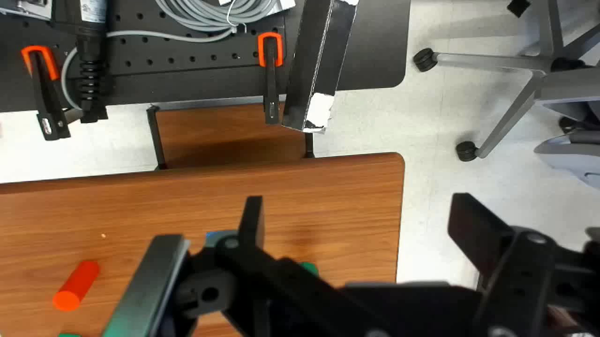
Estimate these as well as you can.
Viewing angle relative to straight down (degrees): 21
